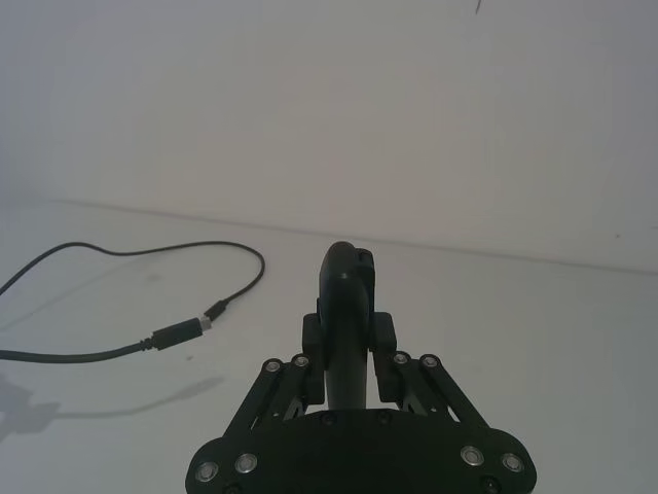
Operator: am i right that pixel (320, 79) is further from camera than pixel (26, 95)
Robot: no
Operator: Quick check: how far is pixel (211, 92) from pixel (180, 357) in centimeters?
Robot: approx. 40.8 centimeters
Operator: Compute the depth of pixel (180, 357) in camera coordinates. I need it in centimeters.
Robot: approx. 41.4 centimeters
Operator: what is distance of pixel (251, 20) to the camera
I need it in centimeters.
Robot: approx. 55.4 centimeters
